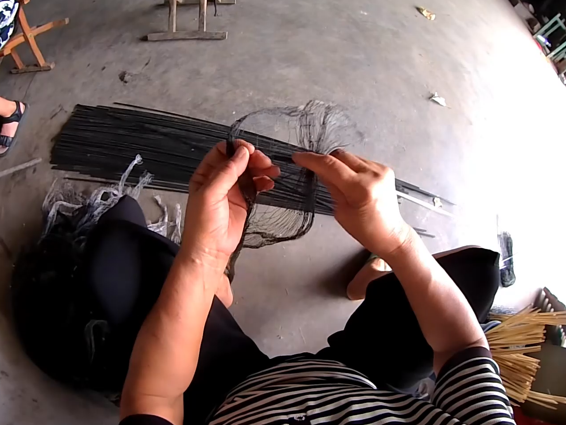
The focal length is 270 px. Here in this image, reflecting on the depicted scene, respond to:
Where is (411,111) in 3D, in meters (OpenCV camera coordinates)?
(0.488, -0.374, 0.890)

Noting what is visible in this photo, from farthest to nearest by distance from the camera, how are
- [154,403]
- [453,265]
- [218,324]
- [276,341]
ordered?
[276,341]
[218,324]
[453,265]
[154,403]

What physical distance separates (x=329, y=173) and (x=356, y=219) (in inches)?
2.00

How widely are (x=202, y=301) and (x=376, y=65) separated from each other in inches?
40.55

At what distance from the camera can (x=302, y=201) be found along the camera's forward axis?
0.300 m

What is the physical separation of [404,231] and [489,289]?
0.229m

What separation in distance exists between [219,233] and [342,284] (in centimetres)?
58.5

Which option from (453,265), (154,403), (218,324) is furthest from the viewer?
(218,324)

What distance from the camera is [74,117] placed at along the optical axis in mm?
697

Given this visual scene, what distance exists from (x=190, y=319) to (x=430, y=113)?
1.064 meters

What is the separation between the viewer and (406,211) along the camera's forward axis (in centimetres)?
83.0

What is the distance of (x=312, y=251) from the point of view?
2.509 ft

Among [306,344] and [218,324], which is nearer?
[218,324]

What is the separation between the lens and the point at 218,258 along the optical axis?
27.6cm

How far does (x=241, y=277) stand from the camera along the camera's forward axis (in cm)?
72.0

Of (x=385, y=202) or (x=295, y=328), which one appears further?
(x=295, y=328)

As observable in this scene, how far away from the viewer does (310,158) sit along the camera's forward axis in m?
0.262

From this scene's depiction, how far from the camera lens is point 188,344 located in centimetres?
27.4

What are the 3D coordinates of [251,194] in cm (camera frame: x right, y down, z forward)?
(-3.6, -2.1, 31.2)

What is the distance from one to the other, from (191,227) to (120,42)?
1.009 metres

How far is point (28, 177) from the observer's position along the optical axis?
0.651 m

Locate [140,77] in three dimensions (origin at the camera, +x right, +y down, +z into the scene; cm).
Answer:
(-47.5, -47.6, 76.7)

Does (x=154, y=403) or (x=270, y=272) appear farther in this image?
(x=270, y=272)
